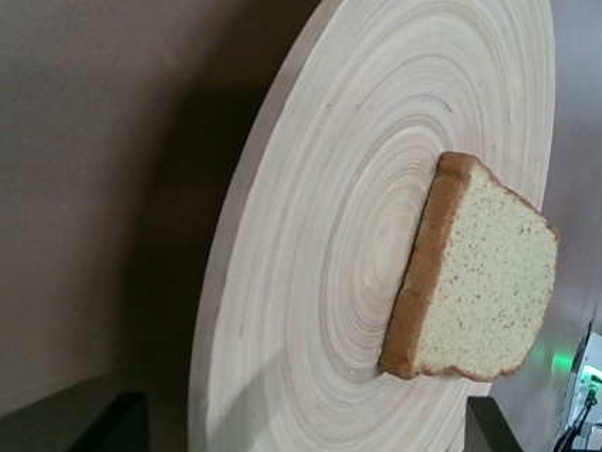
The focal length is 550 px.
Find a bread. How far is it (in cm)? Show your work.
Pixel: (482, 279)
Opposite edges: (449, 374), (507, 188)
Size in pixels = √((507 − 449)² + (374 − 188)²) = 195 px
Actual size ≈ 10.6 cm
Distance = focal length × actual size ÷ size in pixels = 550 × 10.6 ÷ 195 = 29.9 cm
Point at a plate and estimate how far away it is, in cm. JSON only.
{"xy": [341, 135], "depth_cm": 19.3}
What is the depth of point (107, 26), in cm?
13.4
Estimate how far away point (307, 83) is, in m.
0.139
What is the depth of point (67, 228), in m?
0.137
